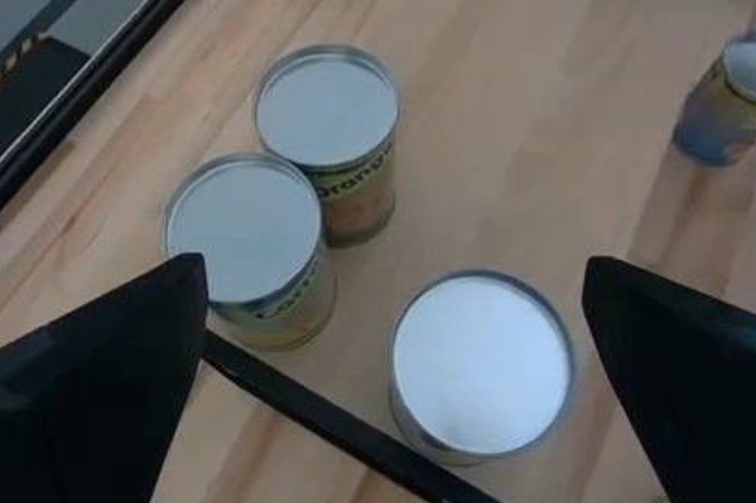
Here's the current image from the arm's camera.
### To reach the small can @ <325, 98> starting at the white-topped can @ <482, 360>, which would be the wrong way to move in the image, left or right?
right

### Assuming the lens faces north, is the small can @ <325, 98> west or east of the white-topped can @ <482, 360>?
west

### Counting pixel rows from the top of the image, which of the small can @ <325, 98> or the white-topped can @ <482, 360> has the lower row index?
the small can

### Discarding the one that sits higher in the picture, which of the white-topped can @ <482, 360> or the small can @ <325, 98> is kept?
the white-topped can

